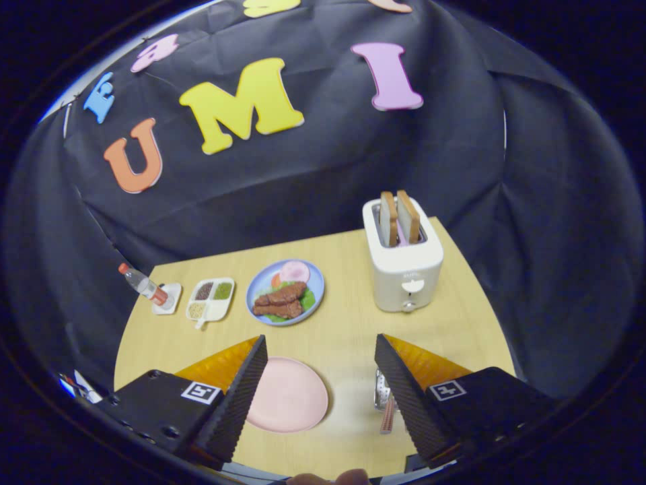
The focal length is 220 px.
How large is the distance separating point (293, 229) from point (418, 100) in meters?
0.659

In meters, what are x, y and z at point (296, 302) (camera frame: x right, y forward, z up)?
(-0.057, 0.447, -0.148)

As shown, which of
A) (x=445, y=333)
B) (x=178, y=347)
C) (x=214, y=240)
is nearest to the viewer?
(x=445, y=333)

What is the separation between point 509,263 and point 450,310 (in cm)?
56.2

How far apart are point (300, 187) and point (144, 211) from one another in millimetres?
668

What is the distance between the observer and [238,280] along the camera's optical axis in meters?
0.577

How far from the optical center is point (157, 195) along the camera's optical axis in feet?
2.051

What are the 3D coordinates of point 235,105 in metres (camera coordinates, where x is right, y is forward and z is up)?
(-0.260, 0.476, 0.469)

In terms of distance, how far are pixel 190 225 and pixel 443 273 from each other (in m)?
0.855

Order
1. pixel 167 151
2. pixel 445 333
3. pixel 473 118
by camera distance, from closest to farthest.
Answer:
pixel 445 333 < pixel 473 118 < pixel 167 151

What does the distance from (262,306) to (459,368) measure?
448 millimetres

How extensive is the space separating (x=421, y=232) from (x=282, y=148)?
1.557 feet

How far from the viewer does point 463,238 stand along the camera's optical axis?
80.3 centimetres

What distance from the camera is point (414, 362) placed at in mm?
96

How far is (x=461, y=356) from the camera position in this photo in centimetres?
28.3

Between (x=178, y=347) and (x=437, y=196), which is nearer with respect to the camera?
(x=178, y=347)

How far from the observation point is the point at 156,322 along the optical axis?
0.492 meters

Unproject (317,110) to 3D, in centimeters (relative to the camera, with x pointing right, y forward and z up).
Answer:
(-1.8, 50.8, 43.1)

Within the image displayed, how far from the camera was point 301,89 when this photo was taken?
46.1cm

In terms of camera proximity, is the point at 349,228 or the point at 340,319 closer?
the point at 340,319

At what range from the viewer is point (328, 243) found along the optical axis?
623 mm

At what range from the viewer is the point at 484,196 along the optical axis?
667mm

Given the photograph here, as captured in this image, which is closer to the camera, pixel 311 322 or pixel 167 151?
pixel 311 322
